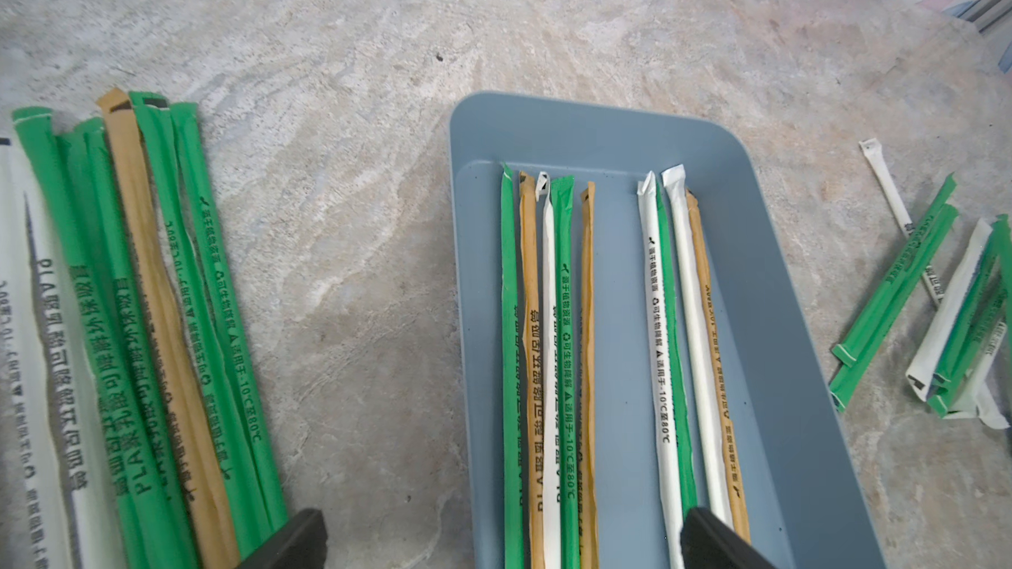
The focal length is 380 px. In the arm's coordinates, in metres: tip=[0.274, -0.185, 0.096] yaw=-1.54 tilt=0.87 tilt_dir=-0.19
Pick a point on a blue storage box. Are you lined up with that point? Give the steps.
Blue storage box: at (762, 432)
Spot straight below the gripper: (462, 495)
Gap right in the picture ≈ 0.170 m
Gap up in the picture ≈ 0.028 m
Picture right, in the arm's axes = (cos(yaw), sin(yaw)) = (cos(-1.54), sin(-1.54)) = (0.031, -1.000)
Picture up, in the arm's axes = (-sin(yaw), cos(yaw)) = (1.000, 0.031)
Move = gap right × picture right + gap up × picture up = 0.170 × (0.031, -1.000) + 0.028 × (1.000, 0.031) = (0.033, -0.169) m
Target = tip + move = (0.274, -0.185) + (0.033, -0.169) = (0.307, -0.354) m
Distance to move = √(0.033² + (-0.169)²) = 0.172 m
Lined up (within 0.02 m)? 0.172 ≥ 0.02, so no
